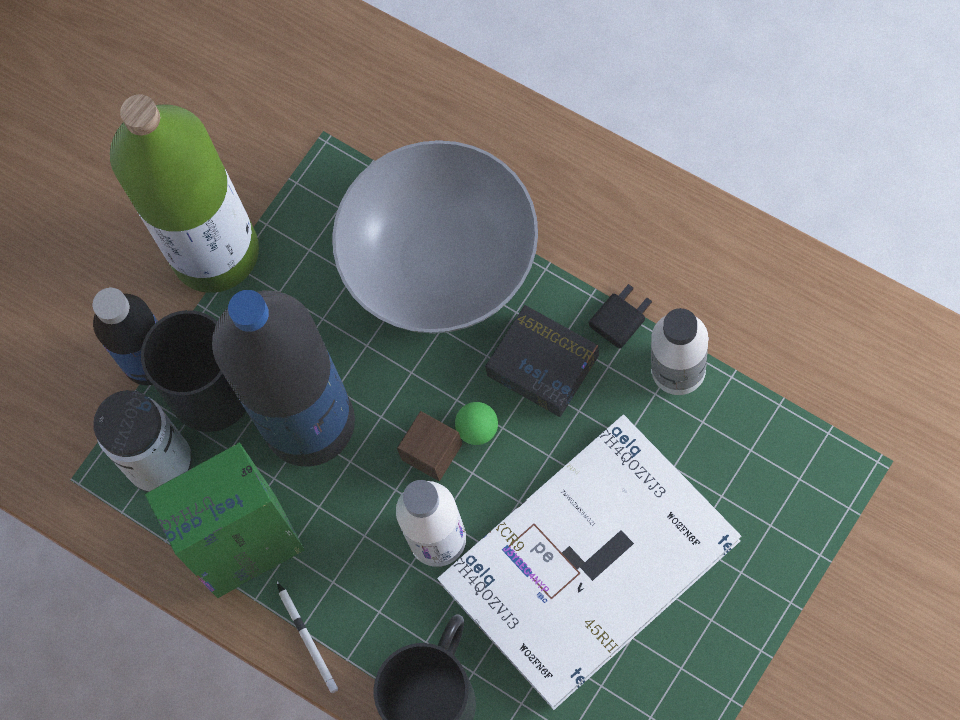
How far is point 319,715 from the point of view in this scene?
2.548 metres

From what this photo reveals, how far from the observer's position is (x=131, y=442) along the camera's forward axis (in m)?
1.777

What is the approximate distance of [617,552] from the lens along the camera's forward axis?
182.8cm

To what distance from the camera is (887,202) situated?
2709mm

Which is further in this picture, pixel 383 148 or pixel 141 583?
pixel 383 148

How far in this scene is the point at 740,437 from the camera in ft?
6.144

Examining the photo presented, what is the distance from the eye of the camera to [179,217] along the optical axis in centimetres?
178.6

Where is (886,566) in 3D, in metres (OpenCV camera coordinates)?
(0.366, 0.186, 1.825)

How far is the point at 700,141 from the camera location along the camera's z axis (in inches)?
108.63

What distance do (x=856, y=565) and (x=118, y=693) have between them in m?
1.121

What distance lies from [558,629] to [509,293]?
316 millimetres

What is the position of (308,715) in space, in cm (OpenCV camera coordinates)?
(-21.5, 44.6, 254.9)

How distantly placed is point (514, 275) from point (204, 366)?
1.010 feet

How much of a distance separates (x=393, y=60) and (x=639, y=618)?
0.618 metres

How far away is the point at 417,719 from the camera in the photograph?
180.9 cm

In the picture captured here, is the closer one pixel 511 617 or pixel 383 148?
pixel 511 617
